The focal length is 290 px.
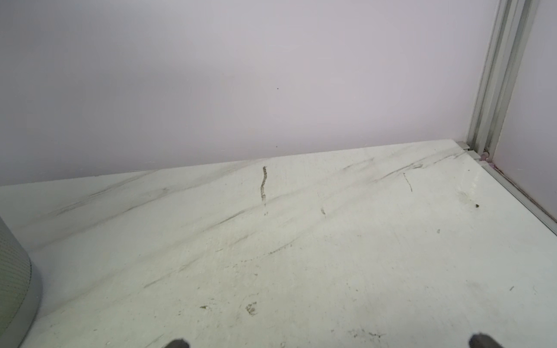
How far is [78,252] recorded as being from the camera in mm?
308

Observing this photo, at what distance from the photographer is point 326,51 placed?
368mm

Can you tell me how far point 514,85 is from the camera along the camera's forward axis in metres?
0.351

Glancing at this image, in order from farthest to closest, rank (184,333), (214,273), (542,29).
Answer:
(542,29) > (214,273) > (184,333)

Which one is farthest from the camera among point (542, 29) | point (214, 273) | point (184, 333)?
point (542, 29)

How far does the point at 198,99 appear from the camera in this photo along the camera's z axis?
40.0 cm

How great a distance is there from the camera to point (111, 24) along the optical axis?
0.362 meters

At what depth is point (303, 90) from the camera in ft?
1.284

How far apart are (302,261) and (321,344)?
0.071 m

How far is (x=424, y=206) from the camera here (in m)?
0.289

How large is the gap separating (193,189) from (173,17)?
0.601 feet

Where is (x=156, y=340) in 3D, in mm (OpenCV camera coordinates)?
(-84, 111, 219)

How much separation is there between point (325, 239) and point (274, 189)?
10.0cm

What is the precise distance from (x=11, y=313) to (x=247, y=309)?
156mm

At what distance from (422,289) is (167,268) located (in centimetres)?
21.8

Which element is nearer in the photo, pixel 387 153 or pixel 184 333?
pixel 184 333

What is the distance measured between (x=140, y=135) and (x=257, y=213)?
208 mm

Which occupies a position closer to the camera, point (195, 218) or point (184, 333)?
point (184, 333)

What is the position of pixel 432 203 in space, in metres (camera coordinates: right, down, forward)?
(0.167, 0.030, 0.292)

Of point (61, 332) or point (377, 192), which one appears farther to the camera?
point (377, 192)

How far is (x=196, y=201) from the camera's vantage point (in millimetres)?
350

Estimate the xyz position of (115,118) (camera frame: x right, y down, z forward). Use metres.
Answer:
(-0.202, -0.065, 0.413)

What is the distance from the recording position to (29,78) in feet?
1.286
